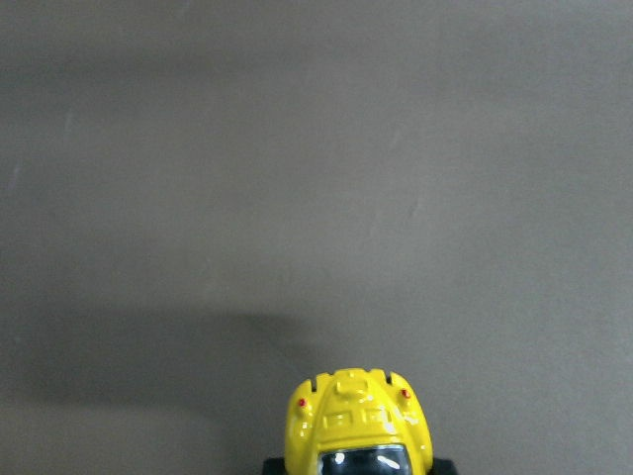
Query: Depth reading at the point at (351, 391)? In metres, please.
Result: 0.135 meters.
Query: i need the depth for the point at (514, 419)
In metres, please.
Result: 0.201 meters.
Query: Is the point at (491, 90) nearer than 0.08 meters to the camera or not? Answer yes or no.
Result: No.
